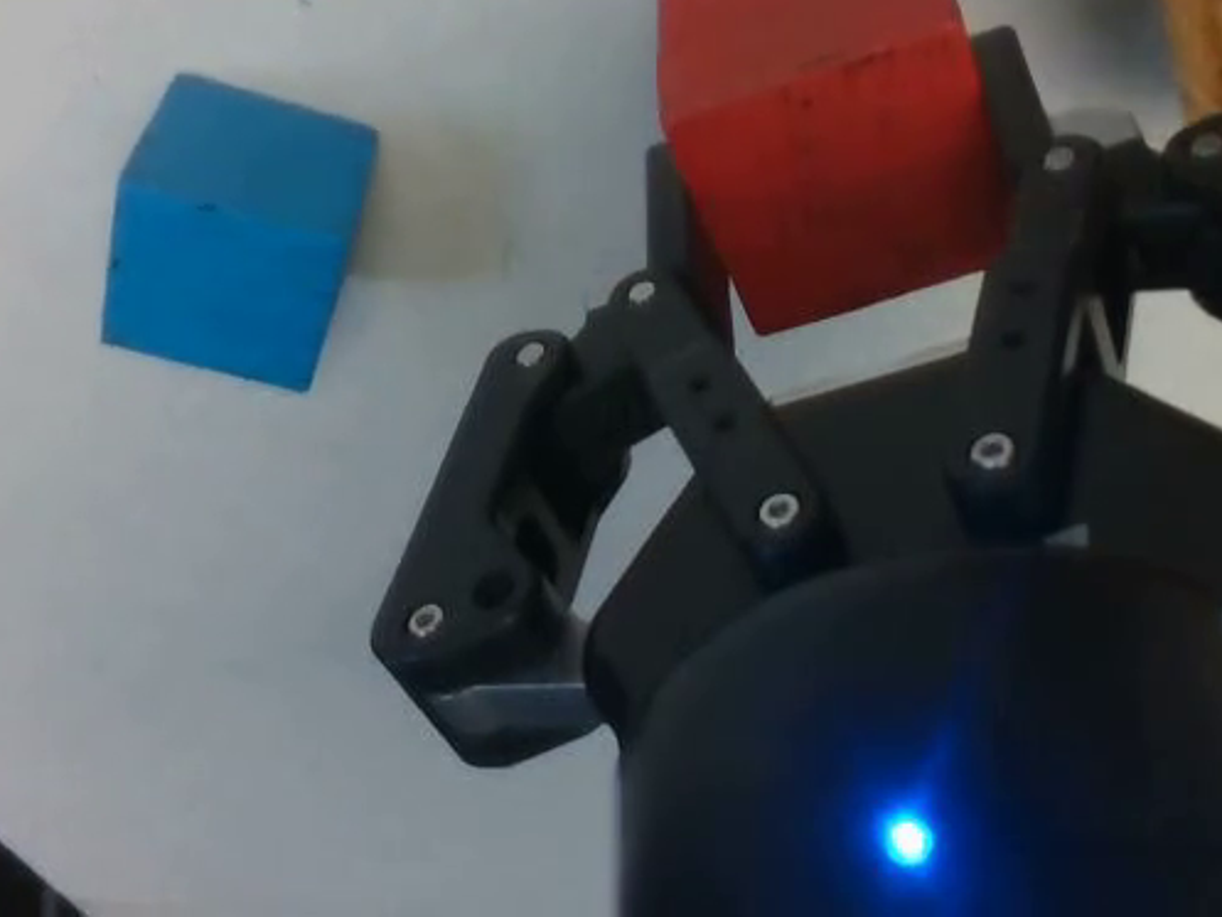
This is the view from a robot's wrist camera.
<question>what is distance of the blue block located at <239, 185> to the camera
Measure in centimeters. Just the number.</question>
<answer>33.5</answer>
<question>To pick up the blue block located at <239, 185>, how wide is it across, in centimeters? Just the number.</question>
<answer>5.0</answer>
